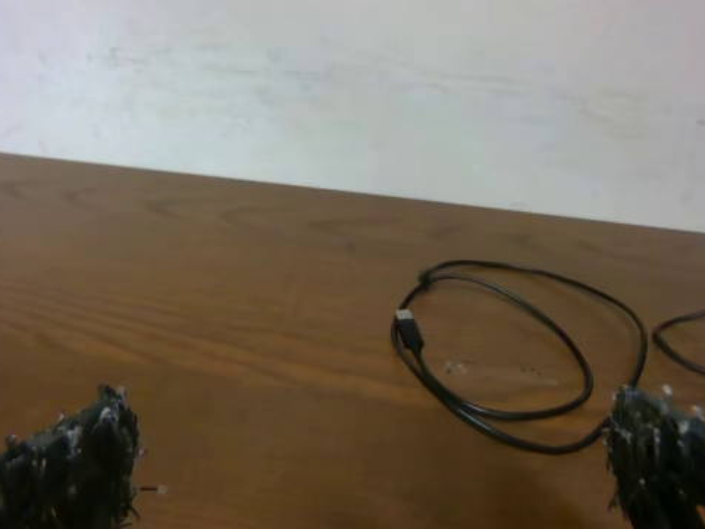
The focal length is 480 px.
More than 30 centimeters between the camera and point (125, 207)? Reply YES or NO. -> YES
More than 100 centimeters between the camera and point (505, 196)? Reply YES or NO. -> NO
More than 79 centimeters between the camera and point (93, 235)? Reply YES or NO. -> NO
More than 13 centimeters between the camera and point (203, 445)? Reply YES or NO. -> YES
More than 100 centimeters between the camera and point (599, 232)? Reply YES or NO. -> NO
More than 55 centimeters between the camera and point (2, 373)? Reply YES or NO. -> NO
